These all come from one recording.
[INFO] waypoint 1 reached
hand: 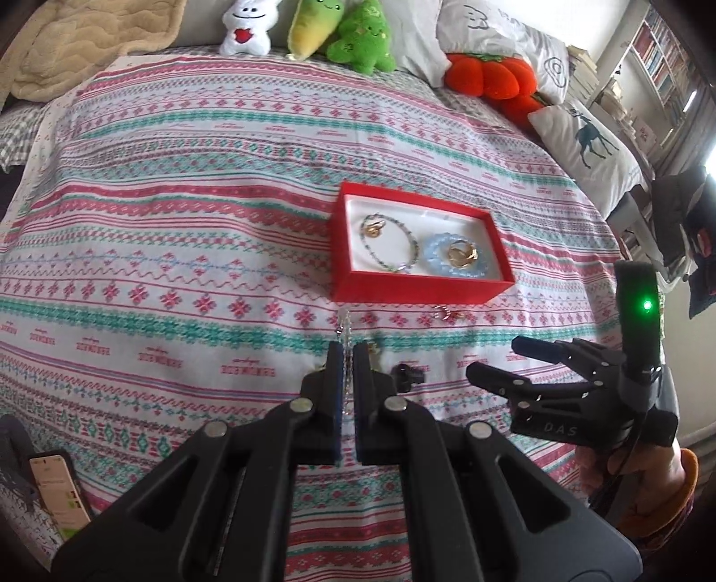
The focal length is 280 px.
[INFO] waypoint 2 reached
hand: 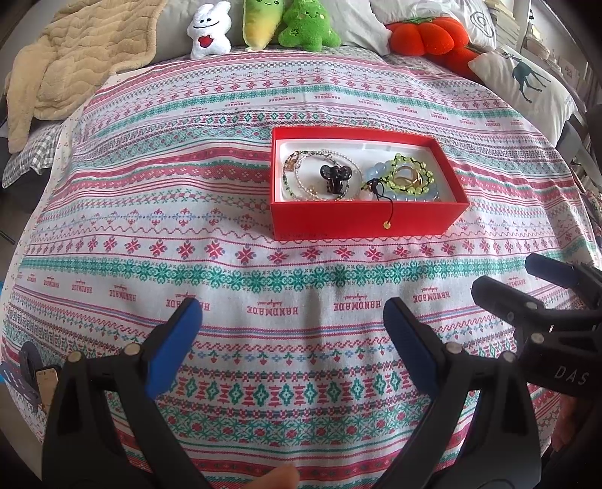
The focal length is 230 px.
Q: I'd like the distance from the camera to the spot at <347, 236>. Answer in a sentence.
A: It's 20.8 centimeters away.
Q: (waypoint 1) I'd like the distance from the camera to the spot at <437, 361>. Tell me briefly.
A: Around 24.2 centimeters.
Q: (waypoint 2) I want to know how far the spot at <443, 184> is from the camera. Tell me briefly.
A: 19.3 centimeters.
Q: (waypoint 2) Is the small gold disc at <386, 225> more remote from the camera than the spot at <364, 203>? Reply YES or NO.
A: YES
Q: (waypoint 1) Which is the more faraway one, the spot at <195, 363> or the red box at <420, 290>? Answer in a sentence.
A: The red box at <420, 290> is more distant.
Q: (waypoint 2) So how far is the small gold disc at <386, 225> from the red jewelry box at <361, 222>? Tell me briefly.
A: Roughly 2.4 centimeters.
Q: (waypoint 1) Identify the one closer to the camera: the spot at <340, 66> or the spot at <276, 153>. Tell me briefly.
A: the spot at <276, 153>
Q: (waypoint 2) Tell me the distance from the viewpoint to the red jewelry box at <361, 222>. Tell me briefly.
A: Around 18.7 centimeters.
